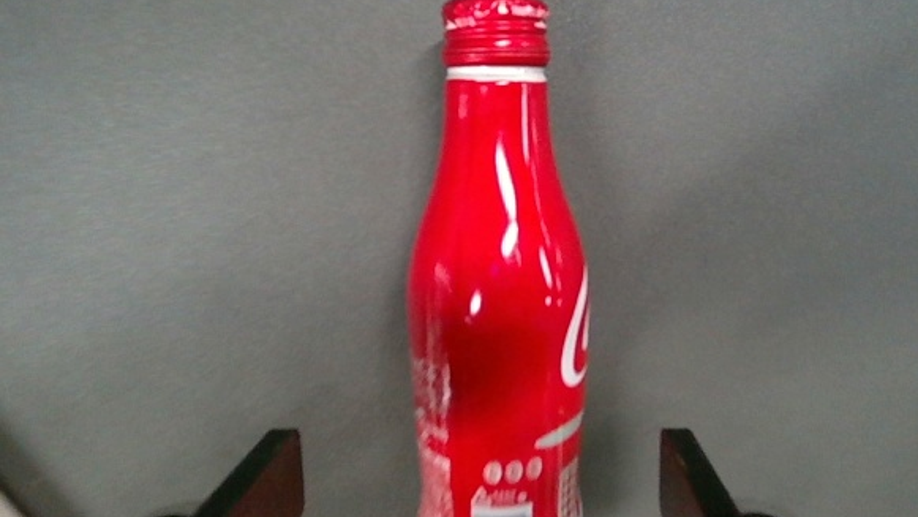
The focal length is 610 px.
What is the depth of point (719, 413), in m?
0.220
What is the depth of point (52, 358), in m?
0.193
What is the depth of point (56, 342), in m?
0.192
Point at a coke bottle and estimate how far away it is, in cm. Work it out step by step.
Pixel: (498, 373)
Endpoints: (408, 301), (588, 301)
Size in the image = 588 - 408 = 180 px
Physical size ≈ 4.7 cm
Distance = focal length * physical size / size in the image = 610 * 4.7 / 180 = 15.9 cm
